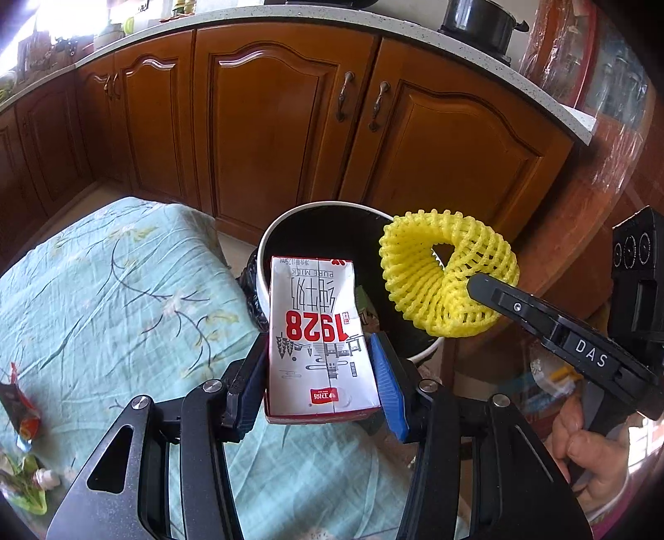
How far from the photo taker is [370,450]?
16.4 cm

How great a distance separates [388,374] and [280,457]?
4.83 inches

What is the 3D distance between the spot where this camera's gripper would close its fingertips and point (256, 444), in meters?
0.101

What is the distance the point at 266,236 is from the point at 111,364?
191 millimetres

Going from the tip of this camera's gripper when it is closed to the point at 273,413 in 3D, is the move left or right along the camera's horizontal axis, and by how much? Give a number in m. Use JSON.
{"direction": "left", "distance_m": 0.017}

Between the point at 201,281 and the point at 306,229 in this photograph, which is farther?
the point at 306,229

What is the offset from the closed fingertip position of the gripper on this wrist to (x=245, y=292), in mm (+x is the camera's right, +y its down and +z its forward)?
(-72, -16, 111)

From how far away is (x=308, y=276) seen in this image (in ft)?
0.428

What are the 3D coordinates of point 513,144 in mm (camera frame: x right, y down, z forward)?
(391, -260, 358)

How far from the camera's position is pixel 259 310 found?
21.7cm

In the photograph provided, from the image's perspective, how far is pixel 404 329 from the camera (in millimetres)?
300

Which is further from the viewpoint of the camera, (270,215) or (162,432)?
(270,215)

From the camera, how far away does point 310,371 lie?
101 millimetres

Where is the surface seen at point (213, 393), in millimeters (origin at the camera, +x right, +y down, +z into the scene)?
(-35, 39, 72)

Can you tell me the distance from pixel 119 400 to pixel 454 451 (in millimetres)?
225

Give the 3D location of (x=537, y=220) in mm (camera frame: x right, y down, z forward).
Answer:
(578, -138, 487)

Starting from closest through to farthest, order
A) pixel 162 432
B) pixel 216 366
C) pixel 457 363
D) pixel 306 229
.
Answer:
pixel 162 432
pixel 216 366
pixel 306 229
pixel 457 363

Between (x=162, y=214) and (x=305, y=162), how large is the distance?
0.387 metres

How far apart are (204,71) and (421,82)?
1.688 feet

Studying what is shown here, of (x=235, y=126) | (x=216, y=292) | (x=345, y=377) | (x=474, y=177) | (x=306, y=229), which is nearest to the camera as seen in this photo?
(x=345, y=377)

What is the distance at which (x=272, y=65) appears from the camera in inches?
16.25

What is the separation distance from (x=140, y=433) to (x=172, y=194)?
0.981 m

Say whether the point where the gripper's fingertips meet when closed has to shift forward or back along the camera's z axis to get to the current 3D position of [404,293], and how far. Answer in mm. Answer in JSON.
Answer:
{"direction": "forward", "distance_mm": 43}

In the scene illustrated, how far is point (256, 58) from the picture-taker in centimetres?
40.6

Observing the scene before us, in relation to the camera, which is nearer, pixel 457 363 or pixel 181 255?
pixel 181 255

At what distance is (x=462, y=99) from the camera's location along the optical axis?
34.8 centimetres

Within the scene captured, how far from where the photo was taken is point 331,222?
12.10 inches
